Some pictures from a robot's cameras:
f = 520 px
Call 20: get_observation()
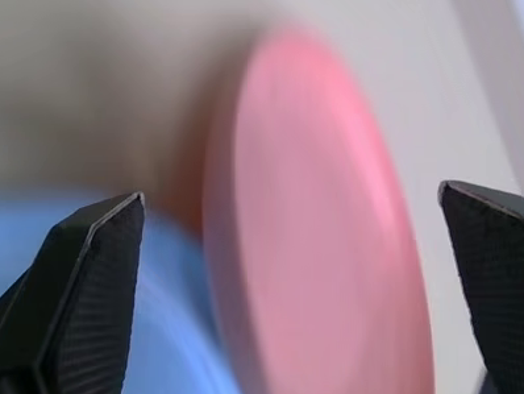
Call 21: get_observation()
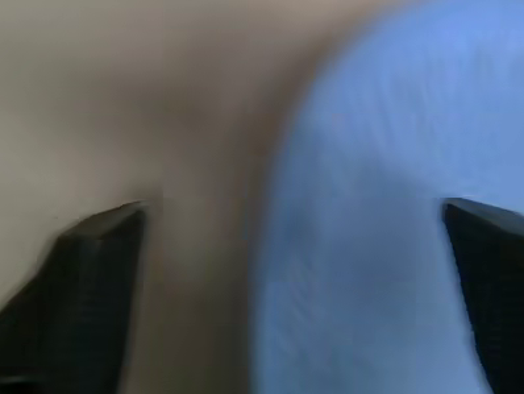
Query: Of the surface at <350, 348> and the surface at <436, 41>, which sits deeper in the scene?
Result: The surface at <436, 41>
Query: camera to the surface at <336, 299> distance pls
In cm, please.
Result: 11.3 cm
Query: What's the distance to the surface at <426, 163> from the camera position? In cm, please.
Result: 13.5 cm
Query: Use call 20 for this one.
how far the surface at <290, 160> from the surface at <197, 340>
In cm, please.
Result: 9.4 cm
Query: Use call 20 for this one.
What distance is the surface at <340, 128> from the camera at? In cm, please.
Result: 27.2 cm
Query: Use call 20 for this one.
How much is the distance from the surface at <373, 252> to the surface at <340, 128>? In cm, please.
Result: 7.0 cm
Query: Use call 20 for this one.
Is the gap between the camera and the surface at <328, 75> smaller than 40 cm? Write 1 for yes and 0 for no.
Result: 1
